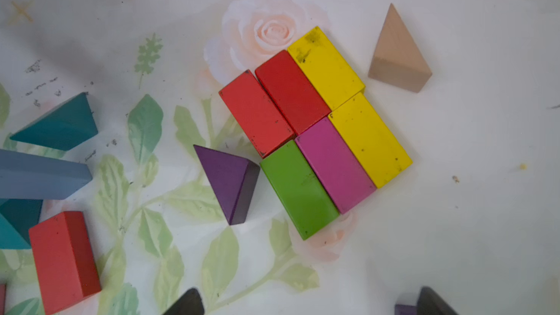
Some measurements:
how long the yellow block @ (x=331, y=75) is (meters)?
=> about 0.057 metres
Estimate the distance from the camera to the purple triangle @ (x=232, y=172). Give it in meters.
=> about 0.166 metres
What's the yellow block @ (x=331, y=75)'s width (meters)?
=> about 0.029 metres
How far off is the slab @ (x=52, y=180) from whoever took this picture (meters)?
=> about 0.182 metres
